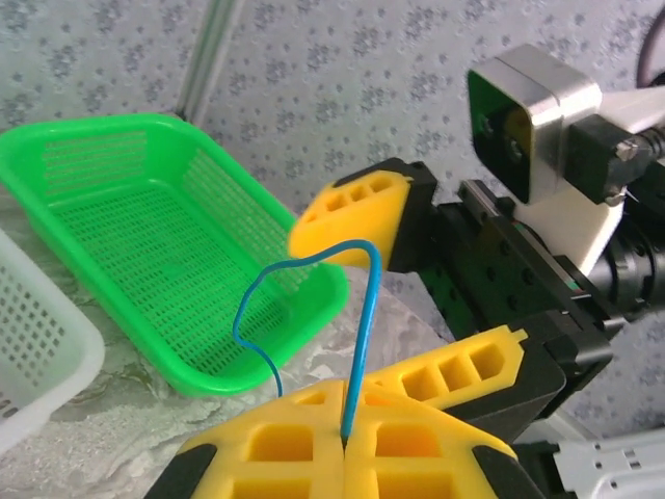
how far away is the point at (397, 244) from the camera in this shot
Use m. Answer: It's roughly 0.218 meters from the lens.
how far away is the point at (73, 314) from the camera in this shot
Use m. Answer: It's roughly 0.319 meters from the lens.
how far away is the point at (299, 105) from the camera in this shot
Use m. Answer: It's roughly 0.724 meters from the lens.
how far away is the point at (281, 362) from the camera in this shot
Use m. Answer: It's roughly 0.398 meters from the lens.
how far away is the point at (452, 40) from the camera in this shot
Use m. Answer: It's roughly 0.580 meters from the lens.
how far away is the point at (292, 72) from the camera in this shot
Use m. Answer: It's roughly 0.703 meters from the lens.
